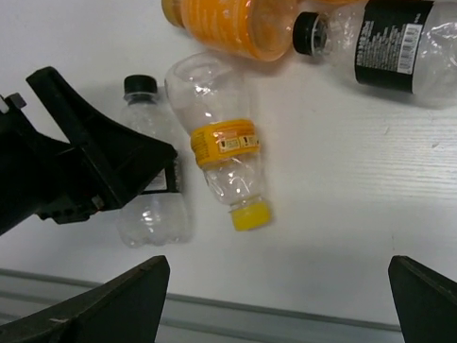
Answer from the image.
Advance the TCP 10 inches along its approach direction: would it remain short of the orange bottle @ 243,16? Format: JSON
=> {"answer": false}
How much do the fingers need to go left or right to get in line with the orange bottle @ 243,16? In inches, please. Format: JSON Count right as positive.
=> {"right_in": -1.0}
